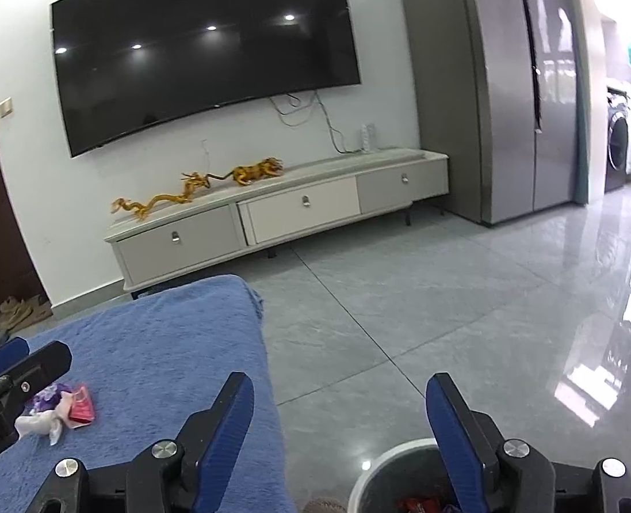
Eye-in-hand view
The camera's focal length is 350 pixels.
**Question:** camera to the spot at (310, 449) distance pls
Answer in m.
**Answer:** 0.783 m.

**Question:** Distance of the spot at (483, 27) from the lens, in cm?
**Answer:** 131.9 cm.

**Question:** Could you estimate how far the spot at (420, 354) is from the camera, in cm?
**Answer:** 103.3 cm.

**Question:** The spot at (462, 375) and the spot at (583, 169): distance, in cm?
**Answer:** 193.9 cm.

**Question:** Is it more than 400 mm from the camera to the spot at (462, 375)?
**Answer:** Yep.

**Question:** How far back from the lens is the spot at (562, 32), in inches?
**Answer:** 57.3 in.

